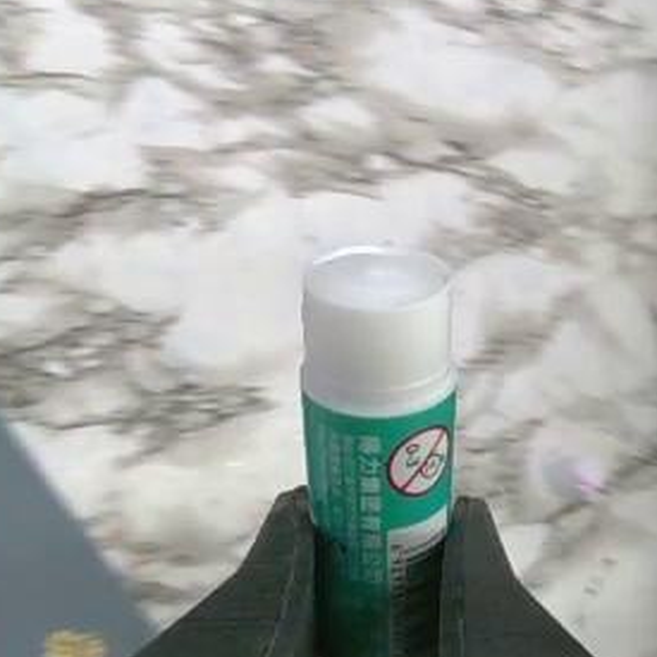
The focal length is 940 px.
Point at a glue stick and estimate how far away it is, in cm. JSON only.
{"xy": [376, 376], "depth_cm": 10.6}
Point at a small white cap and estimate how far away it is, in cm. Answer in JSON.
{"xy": [376, 299], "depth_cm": 10.3}
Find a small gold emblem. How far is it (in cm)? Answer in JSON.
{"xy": [75, 653], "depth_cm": 35.6}
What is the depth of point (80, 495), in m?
0.366
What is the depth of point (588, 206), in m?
0.543
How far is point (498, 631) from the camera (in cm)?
9.1
